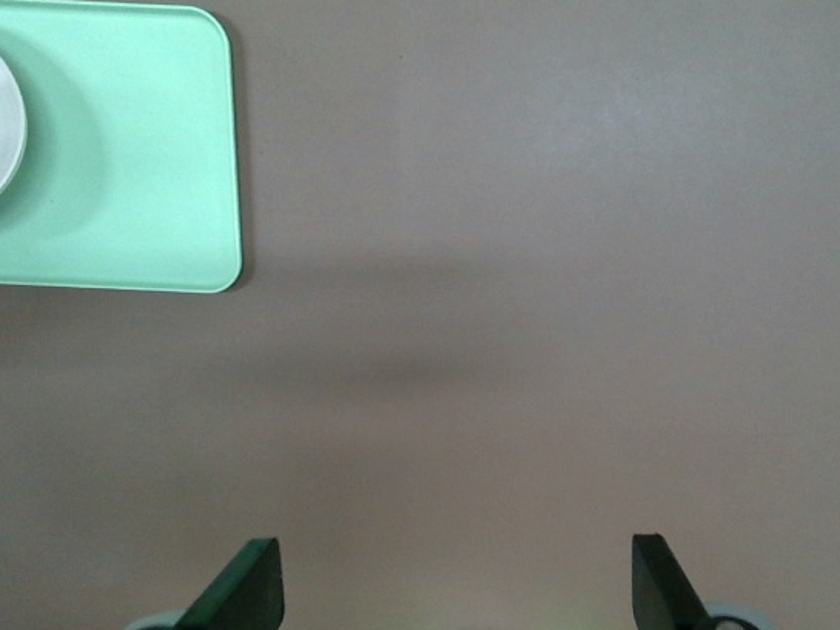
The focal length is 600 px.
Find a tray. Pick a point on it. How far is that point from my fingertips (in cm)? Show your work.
Where the fingertips would meet: pixel (457, 544), depth: about 16.4 cm
Tray: pixel (120, 201), depth: about 58.8 cm
Forward = object depth - fingertip depth = 58.8 - 16.4 = 42.4 cm
Right of the fingertips: about -36.3 cm
Down from the fingertips: about -18.6 cm
Straight-line distance = sqrt(forward^2 + right^2 + down^2) = sqrt(42.4^2 + (-36.3)^2 + (-18.6)^2) = 58.8 cm
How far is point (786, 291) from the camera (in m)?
0.593
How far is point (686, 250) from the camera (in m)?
0.586
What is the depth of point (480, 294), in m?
0.602
